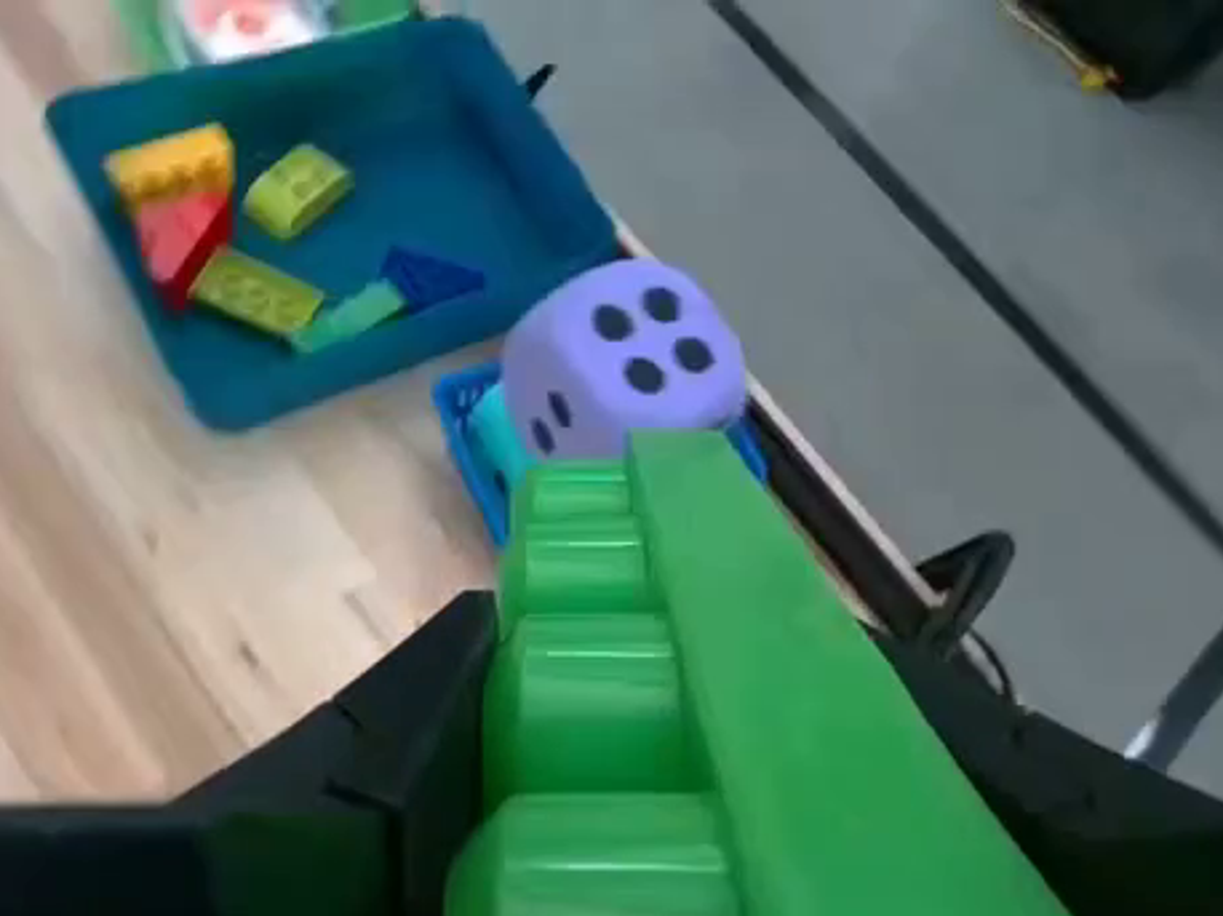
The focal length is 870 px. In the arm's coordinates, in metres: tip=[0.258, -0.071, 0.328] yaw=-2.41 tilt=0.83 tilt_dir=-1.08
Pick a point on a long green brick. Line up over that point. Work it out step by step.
Long green brick: pixel (663, 679)
Going straight down, the gripper lands at: (654, 631)
Error right in the image ≈ -0.007 m
Error up in the image ≈ -0.011 m
Image right, in the arm's axes = (cos(yaw), sin(yaw)) = (cos(-2.41), sin(-2.41)) = (-0.744, -0.668)
Image up, in the arm's axes = (-sin(yaw), cos(yaw)) = (0.668, -0.744)
Move = error right × image right + error up × image up = -0.007 × (-0.744, -0.668) + (-0.011) × (0.668, -0.744) = (-0.002, 0.013) m
Goal = tip + move = (0.258, -0.071) + (-0.002, 0.013) = (0.256, -0.058) m
Distance to move = √((-0.002)² + 0.013²) = 0.013 m
Lined up to begin with (within 0.02 m)? 0.013 < 0.02, so yes
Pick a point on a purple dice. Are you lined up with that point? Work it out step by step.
Purple dice: pixel (628, 353)
Going straight down, the gripper lands at: (654, 631)
Error right in the image ≈ 0.058 m (measured parallel to the ground, though from here the point appears left of the landing spot)
Error up in the image ≈ 0.165 m
Image right, in the arm's axes = (cos(yaw), sin(yaw)) = (cos(-2.41), sin(-2.41)) = (-0.744, -0.668)
Image up, in the arm's axes = (-sin(yaw), cos(yaw)) = (0.668, -0.744)
Move = error right × image right + error up × image up = 0.058 × (-0.744, -0.668) + 0.165 × (0.668, -0.744) = (0.067, -0.162) m
Goal = tip + move = (0.258, -0.071) + (0.067, -0.162) = (0.325, -0.233) m
Distance to move = √(0.067² + (-0.162)²) = 0.175 m
Lined up (within 0.02 m)? 0.175 ≥ 0.02, so no
